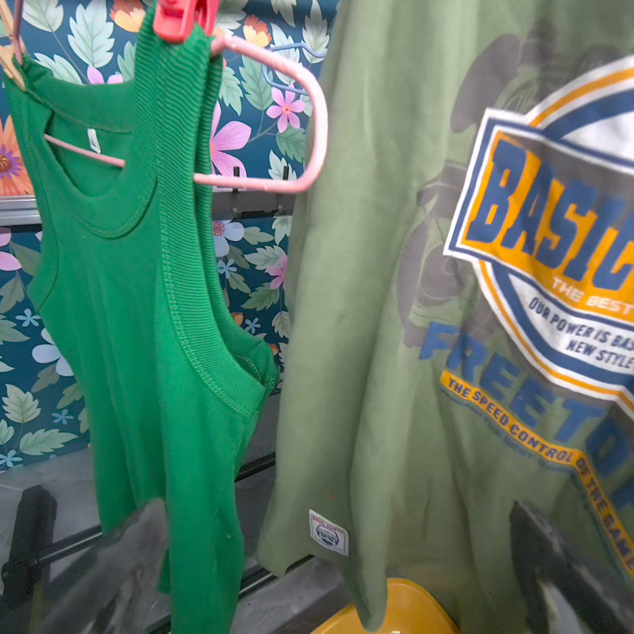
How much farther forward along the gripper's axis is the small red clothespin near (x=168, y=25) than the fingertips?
Approx. 11.3 centimetres
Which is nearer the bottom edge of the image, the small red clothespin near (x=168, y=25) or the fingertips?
The fingertips
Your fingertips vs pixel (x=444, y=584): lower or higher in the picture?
Higher
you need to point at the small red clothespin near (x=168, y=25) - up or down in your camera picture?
Up
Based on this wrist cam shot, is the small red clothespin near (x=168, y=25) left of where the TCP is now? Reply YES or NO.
YES
